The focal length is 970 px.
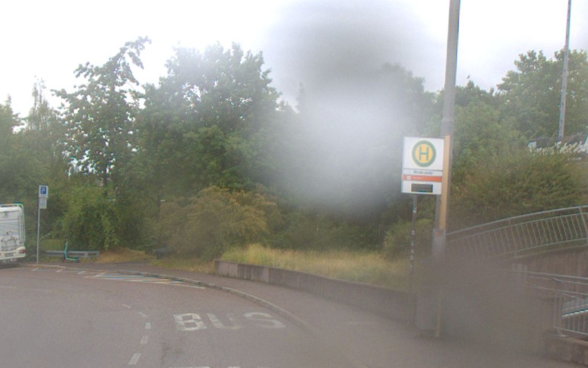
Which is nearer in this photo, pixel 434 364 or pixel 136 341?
pixel 434 364

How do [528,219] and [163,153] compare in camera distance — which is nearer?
[528,219]

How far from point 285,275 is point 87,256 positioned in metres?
19.4

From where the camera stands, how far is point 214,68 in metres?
46.4

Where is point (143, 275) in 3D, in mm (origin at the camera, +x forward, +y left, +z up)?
(39275, 6153, -3552)

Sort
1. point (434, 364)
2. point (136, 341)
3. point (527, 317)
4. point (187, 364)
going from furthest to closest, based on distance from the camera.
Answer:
point (136, 341) > point (527, 317) > point (187, 364) > point (434, 364)

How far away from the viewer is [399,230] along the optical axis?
4779cm

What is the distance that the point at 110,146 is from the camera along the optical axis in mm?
52218

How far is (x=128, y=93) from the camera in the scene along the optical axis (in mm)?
54386

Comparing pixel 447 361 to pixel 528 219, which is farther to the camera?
pixel 528 219

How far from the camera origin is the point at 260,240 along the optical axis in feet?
140

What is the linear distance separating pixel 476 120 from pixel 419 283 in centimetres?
1988

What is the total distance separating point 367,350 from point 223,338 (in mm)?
3799

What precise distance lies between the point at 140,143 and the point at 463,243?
33868mm

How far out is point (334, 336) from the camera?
16680 millimetres

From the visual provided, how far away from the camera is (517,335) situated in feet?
50.0

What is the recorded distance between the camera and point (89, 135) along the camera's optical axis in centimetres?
5304

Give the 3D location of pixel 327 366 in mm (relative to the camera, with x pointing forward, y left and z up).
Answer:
(13564, -476, -2438)

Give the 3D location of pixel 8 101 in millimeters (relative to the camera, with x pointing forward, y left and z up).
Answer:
(56590, 16710, 4604)

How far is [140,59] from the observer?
54.1m

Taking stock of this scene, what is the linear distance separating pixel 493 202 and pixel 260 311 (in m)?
6.24

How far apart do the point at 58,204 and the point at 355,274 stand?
34.6 metres

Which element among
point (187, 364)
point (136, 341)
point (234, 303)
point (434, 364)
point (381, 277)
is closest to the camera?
point (434, 364)
